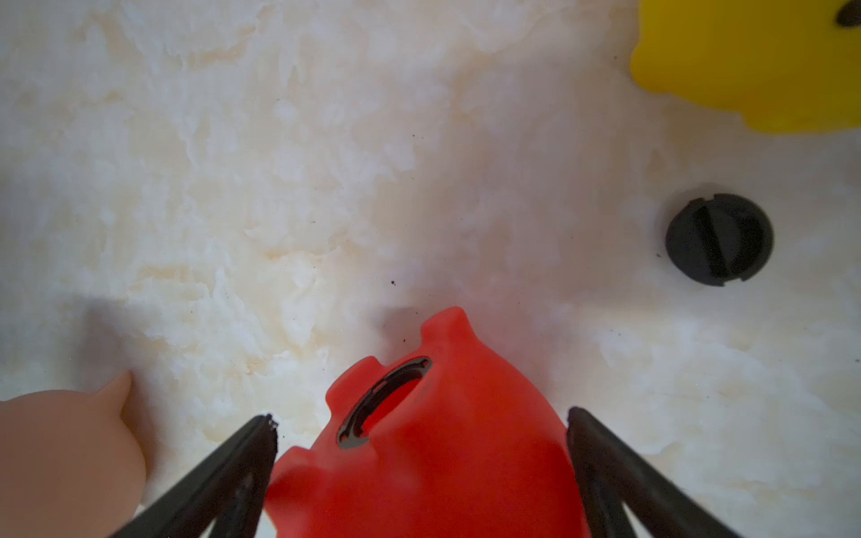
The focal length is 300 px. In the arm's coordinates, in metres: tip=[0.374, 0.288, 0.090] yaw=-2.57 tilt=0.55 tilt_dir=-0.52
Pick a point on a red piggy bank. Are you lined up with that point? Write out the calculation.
Red piggy bank: at (437, 454)
Going straight down, the gripper lands at: (457, 359)
Offset right in the picture ≈ 0.008 m (measured parallel to the ground, though from here the point appears left of the landing spot)
Offset up in the picture ≈ 0.001 m
Picture right, in the arm's axes = (cos(yaw), sin(yaw)) = (cos(-2.57), sin(-2.57)) = (-0.841, -0.541)
Picture up, in the arm's axes = (-sin(yaw), cos(yaw)) = (0.541, -0.841)
Move = offset right · picture right + offset up · picture up = 0.008 · (-0.841, -0.541) + 0.001 · (0.541, -0.841) = (-0.006, -0.005) m
Goal = tip + move = (0.374, 0.288) + (-0.006, -0.005) = (0.368, 0.283) m
Distance to move = √((-0.006)² + (-0.005)²) = 0.008 m
Lined up (within 0.02 m)? 0.008 < 0.02, so yes
